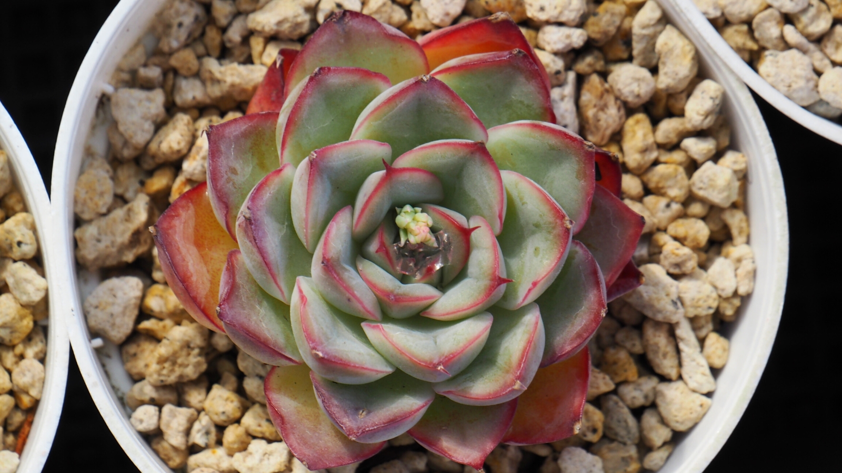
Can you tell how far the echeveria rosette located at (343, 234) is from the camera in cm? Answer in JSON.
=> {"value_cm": 13.9}
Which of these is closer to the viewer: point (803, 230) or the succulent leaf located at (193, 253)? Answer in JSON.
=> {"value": "succulent leaf located at (193, 253)"}
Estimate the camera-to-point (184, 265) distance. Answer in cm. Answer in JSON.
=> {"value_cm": 14.2}
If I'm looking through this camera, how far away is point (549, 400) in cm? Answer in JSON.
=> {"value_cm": 15.0}
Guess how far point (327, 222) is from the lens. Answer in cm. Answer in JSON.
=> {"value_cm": 14.1}
